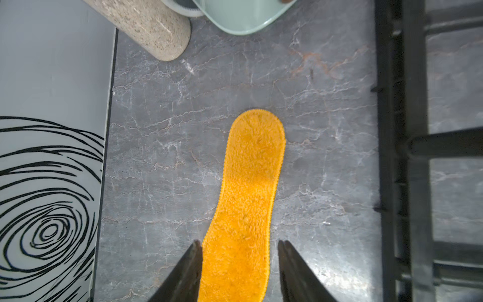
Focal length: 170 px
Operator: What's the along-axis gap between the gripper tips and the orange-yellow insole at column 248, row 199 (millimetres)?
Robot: 78
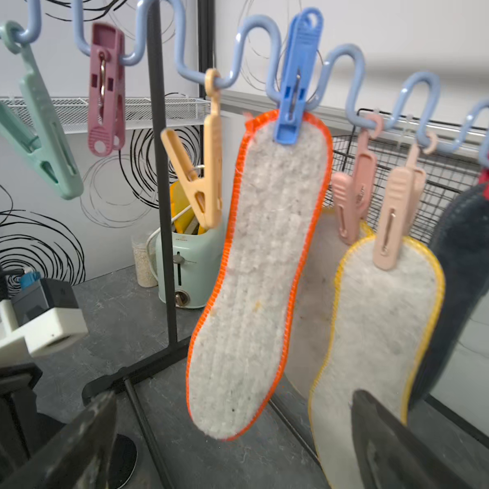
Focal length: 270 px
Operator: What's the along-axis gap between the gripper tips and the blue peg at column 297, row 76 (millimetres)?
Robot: 96
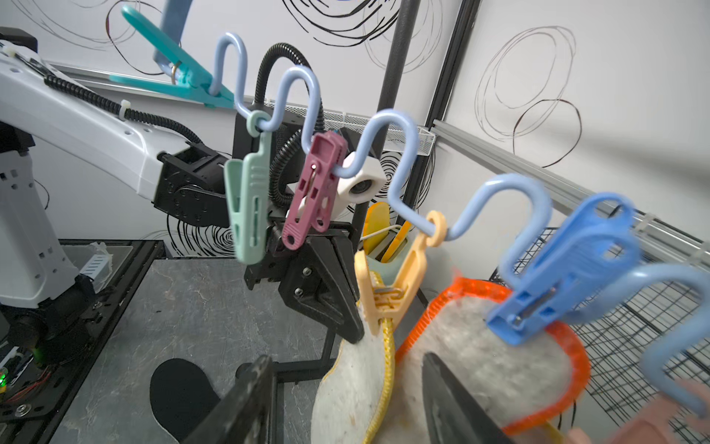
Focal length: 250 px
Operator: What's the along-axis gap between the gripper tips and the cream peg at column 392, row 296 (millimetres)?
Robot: 33
